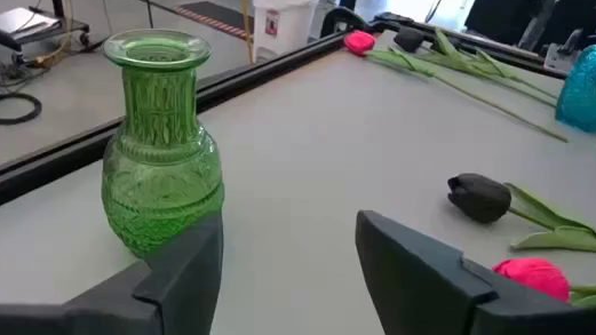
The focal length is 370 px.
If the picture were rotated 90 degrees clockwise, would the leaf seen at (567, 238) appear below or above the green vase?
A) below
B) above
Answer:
A
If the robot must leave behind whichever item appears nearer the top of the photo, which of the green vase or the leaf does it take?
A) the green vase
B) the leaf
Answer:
B
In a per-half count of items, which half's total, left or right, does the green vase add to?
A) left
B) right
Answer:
A
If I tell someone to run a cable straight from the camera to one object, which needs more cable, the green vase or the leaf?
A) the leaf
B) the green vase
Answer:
A
